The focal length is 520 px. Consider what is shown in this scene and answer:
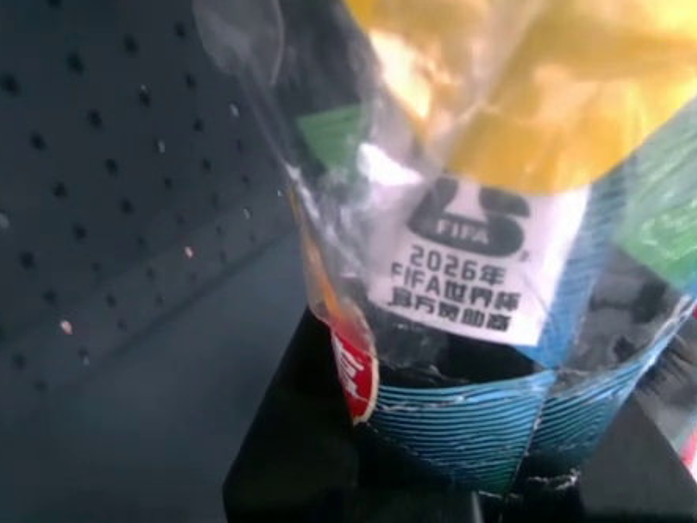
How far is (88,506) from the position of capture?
0.250 m

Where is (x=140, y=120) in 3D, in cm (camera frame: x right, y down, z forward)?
(-9.5, -6.5, 24.6)

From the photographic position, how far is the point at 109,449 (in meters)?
0.270

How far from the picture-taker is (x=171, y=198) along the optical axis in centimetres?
28.4

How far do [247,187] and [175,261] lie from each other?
62 millimetres

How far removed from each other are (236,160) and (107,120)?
0.083 metres

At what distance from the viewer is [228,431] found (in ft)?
0.924

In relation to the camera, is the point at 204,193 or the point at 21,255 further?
the point at 204,193

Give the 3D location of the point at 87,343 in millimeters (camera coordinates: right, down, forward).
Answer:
(-140, 44, 287)

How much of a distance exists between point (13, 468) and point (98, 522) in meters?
0.052

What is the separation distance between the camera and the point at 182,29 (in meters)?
0.237

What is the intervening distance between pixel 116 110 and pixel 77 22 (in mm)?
39

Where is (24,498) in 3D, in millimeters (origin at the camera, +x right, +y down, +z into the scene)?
(-152, 112, 249)

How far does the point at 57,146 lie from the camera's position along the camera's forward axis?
223mm

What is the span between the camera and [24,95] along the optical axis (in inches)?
8.02

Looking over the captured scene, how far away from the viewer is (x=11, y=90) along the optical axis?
200 mm

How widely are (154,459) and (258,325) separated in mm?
97

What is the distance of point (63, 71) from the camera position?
209mm

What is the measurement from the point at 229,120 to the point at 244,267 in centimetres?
11.0

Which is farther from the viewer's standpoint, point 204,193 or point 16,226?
point 204,193
